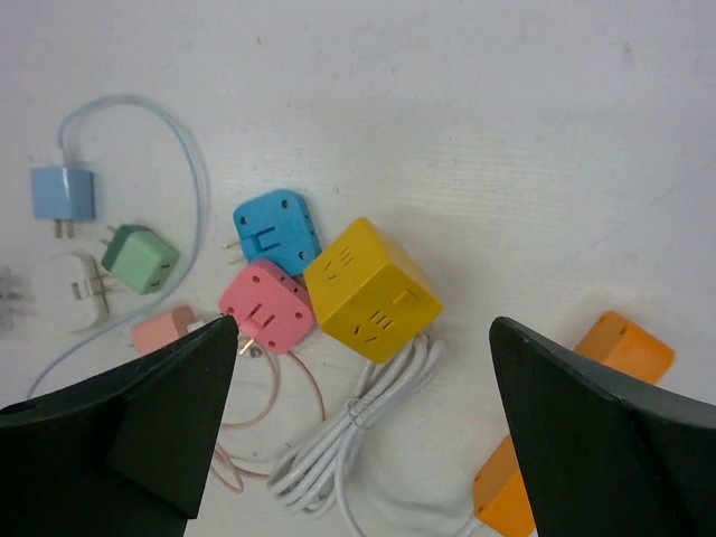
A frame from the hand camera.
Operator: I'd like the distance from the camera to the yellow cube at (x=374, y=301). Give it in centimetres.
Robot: 25.0 centimetres
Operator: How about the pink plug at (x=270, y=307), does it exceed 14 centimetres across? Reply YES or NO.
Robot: NO
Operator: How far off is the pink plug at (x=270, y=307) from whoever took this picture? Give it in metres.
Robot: 0.317 metres
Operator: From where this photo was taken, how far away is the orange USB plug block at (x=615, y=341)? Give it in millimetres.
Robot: 255 millimetres
